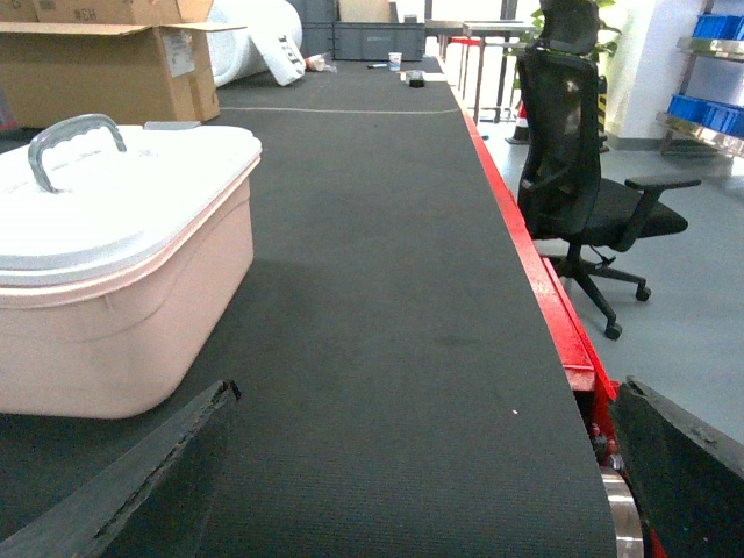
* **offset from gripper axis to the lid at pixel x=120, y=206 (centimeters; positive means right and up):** (-20, -4)
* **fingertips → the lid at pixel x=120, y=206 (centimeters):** 31
